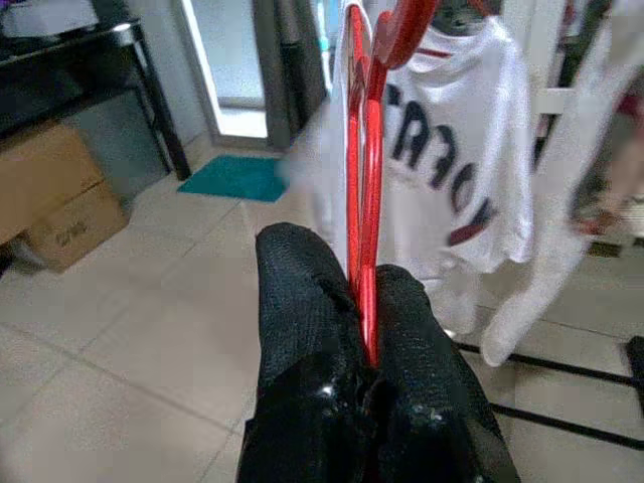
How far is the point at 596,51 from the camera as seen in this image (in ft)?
1.677

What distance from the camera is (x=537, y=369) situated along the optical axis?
951 mm

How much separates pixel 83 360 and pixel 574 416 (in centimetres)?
126.8

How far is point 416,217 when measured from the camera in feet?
2.234

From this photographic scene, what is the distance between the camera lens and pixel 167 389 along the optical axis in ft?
3.437

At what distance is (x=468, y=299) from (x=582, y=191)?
243 mm

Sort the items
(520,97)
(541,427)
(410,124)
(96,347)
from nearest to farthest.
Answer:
(520,97)
(410,124)
(541,427)
(96,347)

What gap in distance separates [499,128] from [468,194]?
0.320 feet

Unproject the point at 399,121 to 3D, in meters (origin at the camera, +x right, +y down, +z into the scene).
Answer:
(0.122, -0.182, 0.634)

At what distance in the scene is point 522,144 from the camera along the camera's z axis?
1.511 ft

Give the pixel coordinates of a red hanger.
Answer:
(364, 170)

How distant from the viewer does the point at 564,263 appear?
652mm

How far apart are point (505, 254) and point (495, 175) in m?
0.110

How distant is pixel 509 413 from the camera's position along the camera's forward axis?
0.877 m

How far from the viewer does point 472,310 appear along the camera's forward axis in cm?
72.1

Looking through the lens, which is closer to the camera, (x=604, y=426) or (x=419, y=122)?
(x=419, y=122)

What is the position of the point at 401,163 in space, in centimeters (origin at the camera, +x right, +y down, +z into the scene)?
(13.1, -12.1, 66.4)

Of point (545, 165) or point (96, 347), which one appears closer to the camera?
point (545, 165)
